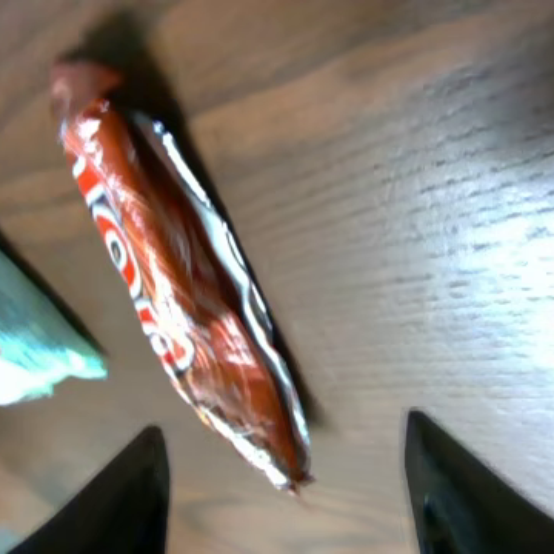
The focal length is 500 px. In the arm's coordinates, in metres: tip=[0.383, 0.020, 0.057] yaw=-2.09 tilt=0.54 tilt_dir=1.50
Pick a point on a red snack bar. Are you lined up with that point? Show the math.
Red snack bar: pixel (163, 231)
Where the gripper would land: (386, 268)
Offset right in the image ≈ -0.063 m
Offset up in the image ≈ 0.005 m
Image right, in the arm's axes = (cos(yaw), sin(yaw)) = (cos(-2.09), sin(-2.09)) = (-0.496, -0.868)
Image up, in the arm's axes = (-sin(yaw), cos(yaw)) = (0.868, -0.496)
Move = offset right × image right + offset up × image up = -0.063 × (-0.496, -0.868) + 0.005 × (0.868, -0.496) = (0.036, 0.052) m
New position = tip + move = (0.383, 0.020) + (0.036, 0.052) = (0.419, 0.072) m
Length of the move = √(0.036² + 0.052²) = 0.063 m
Lined up (within 0.02 m)? 0.063 ≥ 0.02, so no
